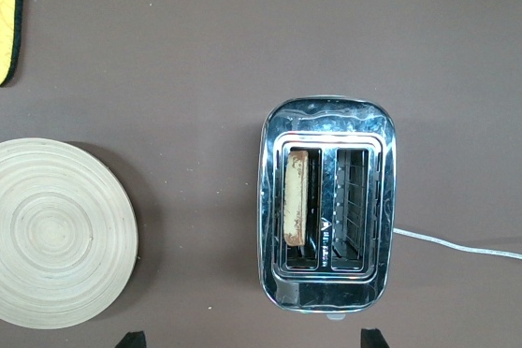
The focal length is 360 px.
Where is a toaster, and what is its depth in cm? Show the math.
Location: (326, 181)
Edges: (321, 312), (330, 96)
Size in pixels = √((330 - 321)² + (312 - 96)²) = 216 px
True size ≈ 24.4 cm
Depth = focal length · true size / size in pixels = 360 · 24.4 / 216 = 40.7 cm
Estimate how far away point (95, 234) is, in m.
0.571
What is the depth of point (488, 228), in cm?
59.0
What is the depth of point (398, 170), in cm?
57.9
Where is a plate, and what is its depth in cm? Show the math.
Location: (56, 224)
Edges: (57, 141), (57, 327)
Size in pixels = 327 - 141 = 186 px
True size ≈ 29.7 cm
Depth = focal length · true size / size in pixels = 360 · 29.7 / 186 = 57.5 cm
